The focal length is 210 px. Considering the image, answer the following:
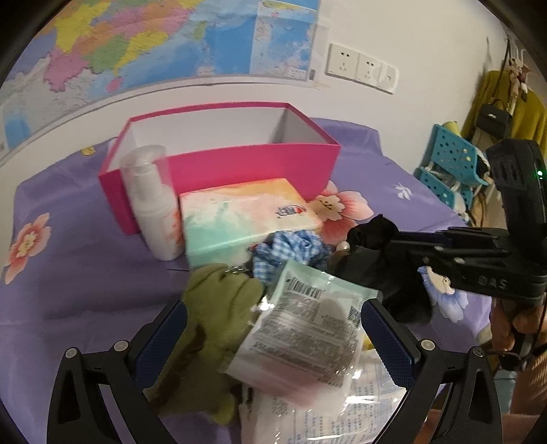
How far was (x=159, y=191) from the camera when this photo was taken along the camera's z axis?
155mm

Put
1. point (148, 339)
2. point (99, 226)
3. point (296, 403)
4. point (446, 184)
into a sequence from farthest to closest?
1. point (446, 184)
2. point (99, 226)
3. point (296, 403)
4. point (148, 339)

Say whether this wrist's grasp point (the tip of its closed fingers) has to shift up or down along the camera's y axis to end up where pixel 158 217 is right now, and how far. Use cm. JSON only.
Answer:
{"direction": "up", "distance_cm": 5.3}

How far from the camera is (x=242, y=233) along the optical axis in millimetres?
171

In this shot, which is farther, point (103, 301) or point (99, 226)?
point (99, 226)

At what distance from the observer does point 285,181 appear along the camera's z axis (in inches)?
9.20

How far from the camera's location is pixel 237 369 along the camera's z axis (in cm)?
9.9

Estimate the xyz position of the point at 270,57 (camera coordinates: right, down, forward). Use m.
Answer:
(-0.008, -0.358, 0.304)

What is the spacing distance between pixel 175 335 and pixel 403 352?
101mm

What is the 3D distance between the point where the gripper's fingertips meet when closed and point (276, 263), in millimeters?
39

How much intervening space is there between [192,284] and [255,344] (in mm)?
55

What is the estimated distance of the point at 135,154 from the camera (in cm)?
13.7

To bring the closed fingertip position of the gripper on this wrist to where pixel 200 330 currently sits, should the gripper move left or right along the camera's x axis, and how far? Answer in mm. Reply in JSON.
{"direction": "left", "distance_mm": 44}

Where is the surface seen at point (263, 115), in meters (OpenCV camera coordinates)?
(-0.020, -0.216, 0.327)

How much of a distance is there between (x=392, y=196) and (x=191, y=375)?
39.6 centimetres

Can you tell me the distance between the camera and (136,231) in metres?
0.217

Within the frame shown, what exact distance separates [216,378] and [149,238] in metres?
0.142

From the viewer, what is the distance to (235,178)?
218 millimetres

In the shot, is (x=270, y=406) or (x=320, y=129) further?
(x=320, y=129)

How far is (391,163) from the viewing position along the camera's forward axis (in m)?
0.459

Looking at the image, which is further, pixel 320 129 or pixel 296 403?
pixel 320 129

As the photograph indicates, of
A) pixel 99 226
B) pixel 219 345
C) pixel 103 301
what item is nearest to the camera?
pixel 219 345

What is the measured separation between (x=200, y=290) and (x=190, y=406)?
7.6 cm

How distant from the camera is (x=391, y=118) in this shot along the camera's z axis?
1.645ft

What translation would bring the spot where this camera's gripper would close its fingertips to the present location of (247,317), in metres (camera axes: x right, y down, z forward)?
(-0.017, 0.016, -0.004)

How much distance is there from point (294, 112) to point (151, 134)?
0.799ft

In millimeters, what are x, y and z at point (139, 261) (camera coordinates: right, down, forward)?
(-146, 26, 194)
